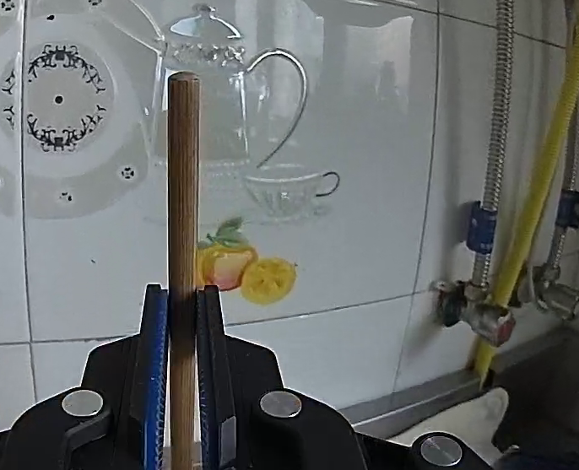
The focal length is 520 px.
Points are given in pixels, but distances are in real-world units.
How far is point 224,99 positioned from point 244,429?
11.50 inches

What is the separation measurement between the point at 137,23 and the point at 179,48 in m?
0.032

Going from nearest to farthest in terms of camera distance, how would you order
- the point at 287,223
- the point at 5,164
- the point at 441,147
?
the point at 5,164 < the point at 287,223 < the point at 441,147

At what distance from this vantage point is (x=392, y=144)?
423 mm

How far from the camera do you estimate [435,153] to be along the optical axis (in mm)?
451

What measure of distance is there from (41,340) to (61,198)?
0.102 metres

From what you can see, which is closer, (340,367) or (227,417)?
(227,417)

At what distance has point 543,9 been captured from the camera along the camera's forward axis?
0.492 meters

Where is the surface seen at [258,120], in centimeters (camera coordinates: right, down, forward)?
(-2.1, -8.0, 35.8)

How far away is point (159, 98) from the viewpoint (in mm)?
318

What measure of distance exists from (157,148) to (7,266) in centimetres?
12.6

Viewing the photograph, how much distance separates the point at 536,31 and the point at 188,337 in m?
0.534

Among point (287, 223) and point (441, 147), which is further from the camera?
point (441, 147)

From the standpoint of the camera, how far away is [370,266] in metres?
0.446

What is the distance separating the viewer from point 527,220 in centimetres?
50.0

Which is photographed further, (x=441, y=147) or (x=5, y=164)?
(x=441, y=147)

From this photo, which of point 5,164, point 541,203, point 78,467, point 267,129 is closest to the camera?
point 78,467

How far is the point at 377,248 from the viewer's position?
0.444m

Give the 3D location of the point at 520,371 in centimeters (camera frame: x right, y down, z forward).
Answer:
(29.1, 17.3, 58.8)

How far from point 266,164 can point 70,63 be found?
0.503 feet

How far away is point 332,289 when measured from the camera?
431mm

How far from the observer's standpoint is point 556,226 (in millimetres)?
527

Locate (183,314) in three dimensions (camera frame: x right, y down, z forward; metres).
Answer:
(-0.024, 0.018, 0.116)
